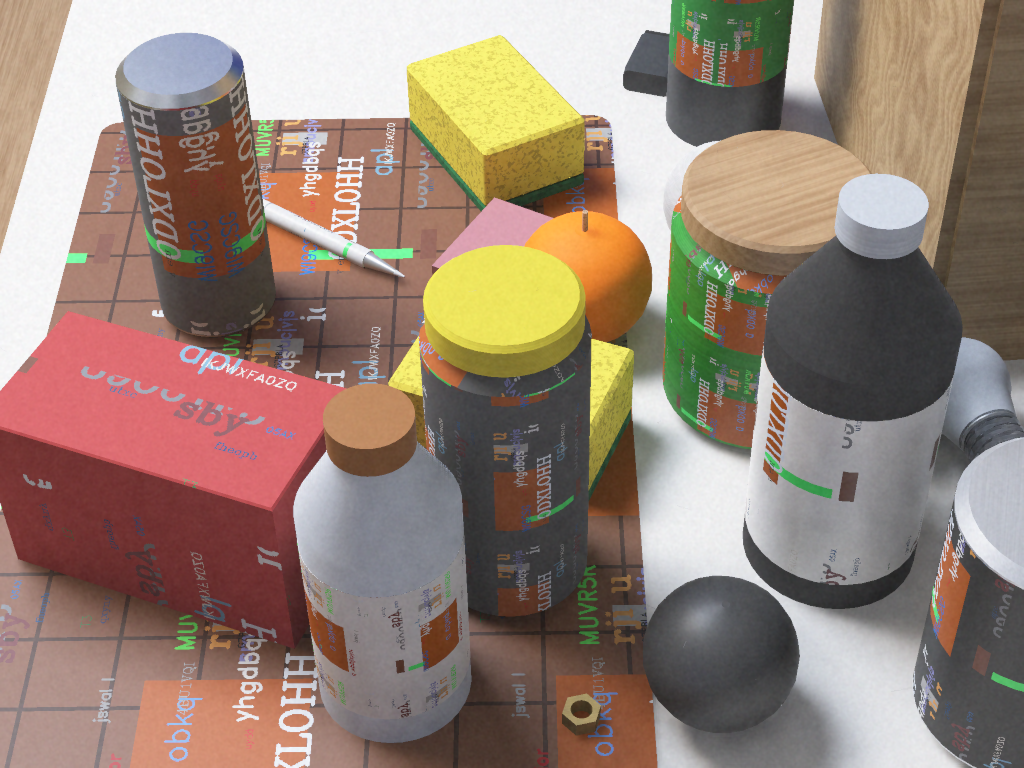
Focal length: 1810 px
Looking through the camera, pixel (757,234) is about 698 mm away.
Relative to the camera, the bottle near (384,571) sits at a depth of 599 mm.
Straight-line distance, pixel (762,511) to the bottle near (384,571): 172 mm.
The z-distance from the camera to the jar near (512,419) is 625 mm.
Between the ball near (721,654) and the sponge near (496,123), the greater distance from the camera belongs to the sponge.
